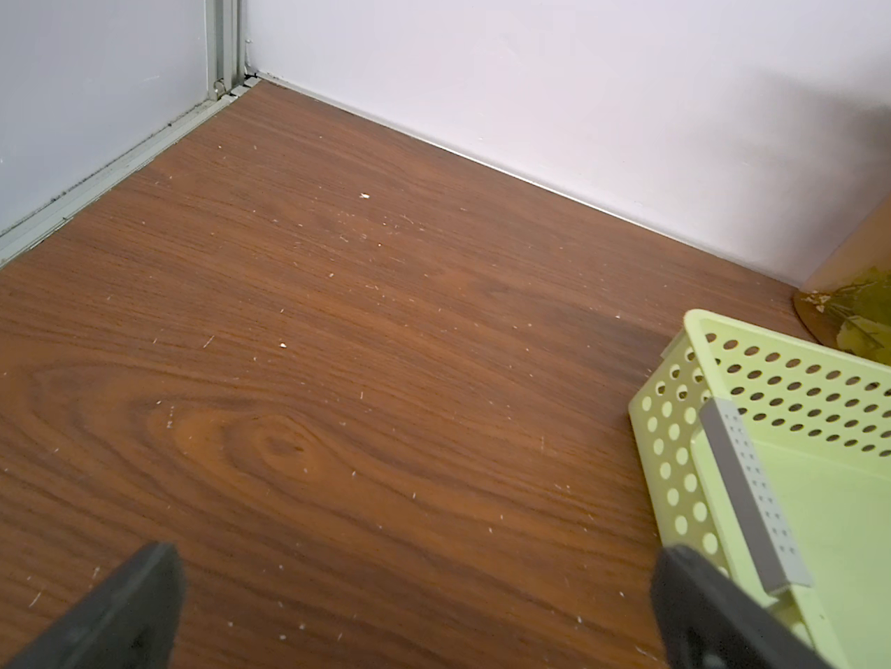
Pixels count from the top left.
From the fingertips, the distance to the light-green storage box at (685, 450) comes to 0.21 meters.
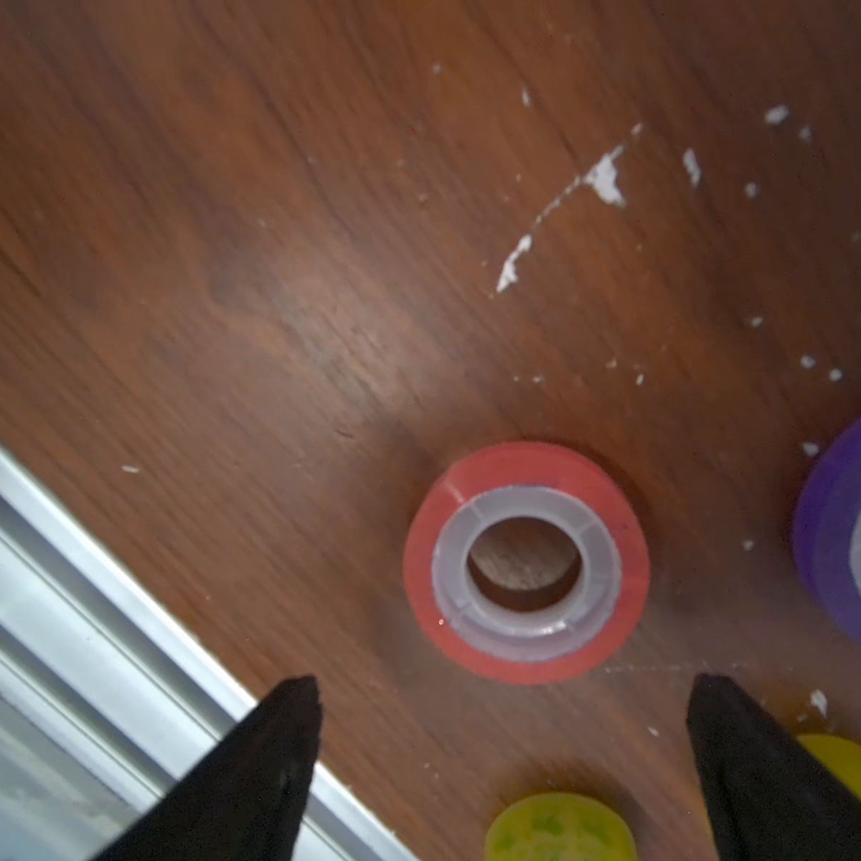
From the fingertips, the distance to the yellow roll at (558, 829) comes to 0.05 meters.
